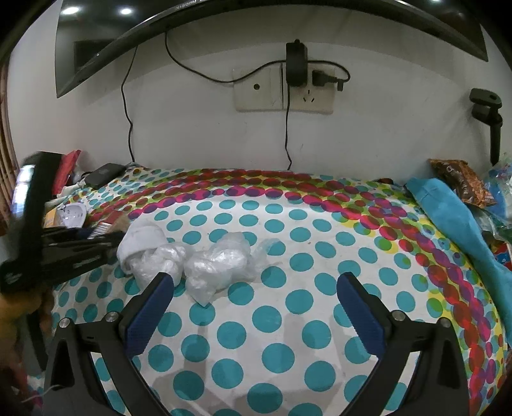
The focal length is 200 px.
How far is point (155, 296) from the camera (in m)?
0.083
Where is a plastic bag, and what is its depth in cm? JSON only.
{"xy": [210, 270], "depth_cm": 15.8}
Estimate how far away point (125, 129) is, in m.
0.390
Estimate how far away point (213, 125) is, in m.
0.347
